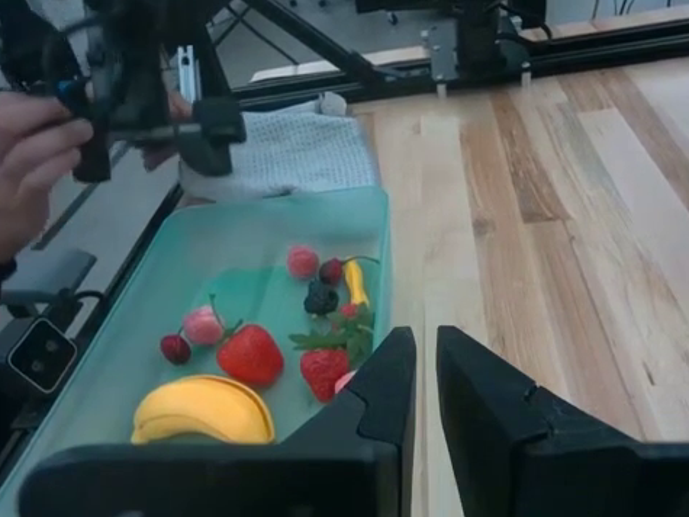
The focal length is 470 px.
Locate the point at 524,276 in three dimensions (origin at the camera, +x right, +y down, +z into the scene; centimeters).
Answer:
(14.0, 1.4, 35.7)

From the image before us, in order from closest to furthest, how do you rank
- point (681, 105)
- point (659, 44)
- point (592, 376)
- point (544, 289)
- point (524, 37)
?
point (592, 376) → point (544, 289) → point (681, 105) → point (659, 44) → point (524, 37)

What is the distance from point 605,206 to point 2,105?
0.461 m

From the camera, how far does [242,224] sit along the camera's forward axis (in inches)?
16.24

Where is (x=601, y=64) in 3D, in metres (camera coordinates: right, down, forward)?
(0.332, -0.250, 0.581)

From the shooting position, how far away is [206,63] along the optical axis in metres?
0.630

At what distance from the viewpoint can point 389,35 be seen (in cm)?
308.0

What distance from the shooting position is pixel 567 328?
1.028 feet

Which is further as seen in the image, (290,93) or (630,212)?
(290,93)

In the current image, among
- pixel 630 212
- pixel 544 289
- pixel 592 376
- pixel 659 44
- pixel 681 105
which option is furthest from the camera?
pixel 659 44

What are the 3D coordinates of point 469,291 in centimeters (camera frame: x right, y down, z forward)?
(9.7, 2.5, 35.8)

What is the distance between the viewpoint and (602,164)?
43.8cm

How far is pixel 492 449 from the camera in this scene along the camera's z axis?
72mm

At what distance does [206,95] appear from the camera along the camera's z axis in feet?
2.121

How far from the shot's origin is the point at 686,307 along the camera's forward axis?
11.96 inches

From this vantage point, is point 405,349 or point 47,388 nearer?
point 405,349

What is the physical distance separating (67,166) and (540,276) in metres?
0.360

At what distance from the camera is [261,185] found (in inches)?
19.52

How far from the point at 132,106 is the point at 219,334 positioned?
18.2 cm

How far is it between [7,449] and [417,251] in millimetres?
334

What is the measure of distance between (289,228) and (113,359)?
0.545 feet

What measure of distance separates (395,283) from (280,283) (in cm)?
10.0

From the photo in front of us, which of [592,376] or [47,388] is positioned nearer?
[592,376]
